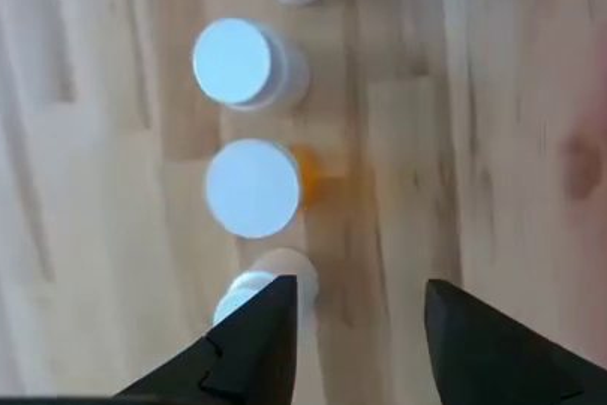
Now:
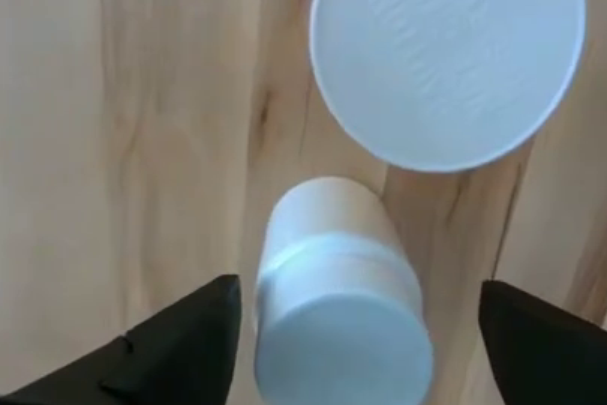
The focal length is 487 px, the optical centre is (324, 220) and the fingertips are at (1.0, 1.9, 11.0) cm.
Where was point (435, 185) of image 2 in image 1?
[332, 239]
